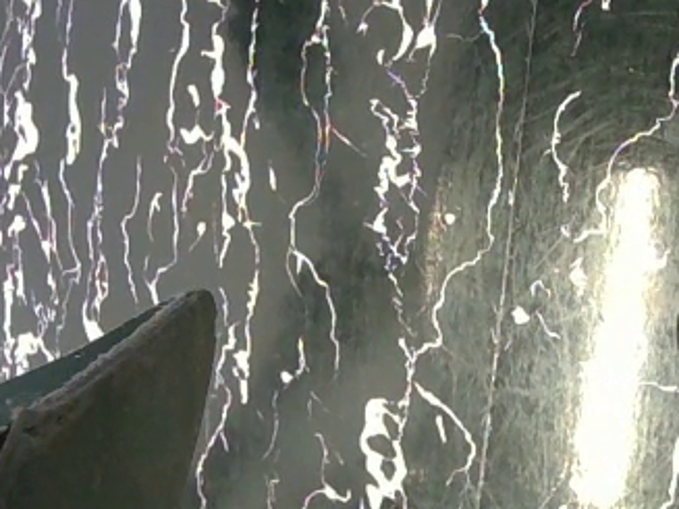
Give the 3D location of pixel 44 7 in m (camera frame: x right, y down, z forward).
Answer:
(-0.175, -0.149, 0.506)

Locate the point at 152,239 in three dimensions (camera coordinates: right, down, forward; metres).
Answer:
(-0.100, -0.009, 0.461)

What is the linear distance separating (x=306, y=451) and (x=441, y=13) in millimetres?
215

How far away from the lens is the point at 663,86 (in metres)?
0.262

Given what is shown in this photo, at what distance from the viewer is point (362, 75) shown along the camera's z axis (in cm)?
34.9

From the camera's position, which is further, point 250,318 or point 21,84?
point 21,84

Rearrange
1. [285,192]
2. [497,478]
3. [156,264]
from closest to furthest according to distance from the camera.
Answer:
[497,478]
[285,192]
[156,264]

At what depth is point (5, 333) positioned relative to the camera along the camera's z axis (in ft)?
1.905

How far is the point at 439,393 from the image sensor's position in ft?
1.125

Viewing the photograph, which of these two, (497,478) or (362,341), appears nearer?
(497,478)

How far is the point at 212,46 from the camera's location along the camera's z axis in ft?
1.346

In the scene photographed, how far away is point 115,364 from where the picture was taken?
4.43 inches

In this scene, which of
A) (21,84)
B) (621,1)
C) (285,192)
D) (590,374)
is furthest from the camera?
(21,84)

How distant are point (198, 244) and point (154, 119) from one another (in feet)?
0.237

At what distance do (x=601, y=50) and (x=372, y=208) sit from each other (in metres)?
0.122

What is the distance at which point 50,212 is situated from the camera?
526 mm

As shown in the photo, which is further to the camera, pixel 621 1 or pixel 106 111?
pixel 106 111

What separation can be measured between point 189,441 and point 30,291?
0.444 metres

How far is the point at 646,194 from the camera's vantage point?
27.1 centimetres

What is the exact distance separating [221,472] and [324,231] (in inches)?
6.03

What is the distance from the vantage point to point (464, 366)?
0.333 metres

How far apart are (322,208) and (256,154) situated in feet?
0.160

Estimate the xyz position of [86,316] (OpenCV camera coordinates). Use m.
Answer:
(-0.149, 0.036, 0.513)
